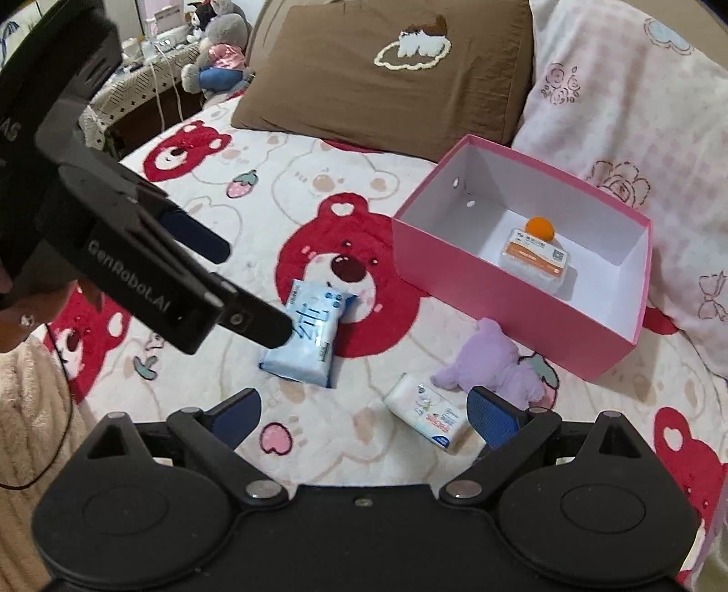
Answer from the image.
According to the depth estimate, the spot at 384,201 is 50.6 centimetres from the camera.
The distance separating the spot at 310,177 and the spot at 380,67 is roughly 24.8 centimetres.
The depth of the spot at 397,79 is 48.2 centimetres.
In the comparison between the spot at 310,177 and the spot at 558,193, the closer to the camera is the spot at 558,193.
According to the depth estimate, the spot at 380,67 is 49.4 centimetres from the camera.
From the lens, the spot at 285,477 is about 31.2 centimetres away.
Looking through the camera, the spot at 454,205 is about 48.4 centimetres away.
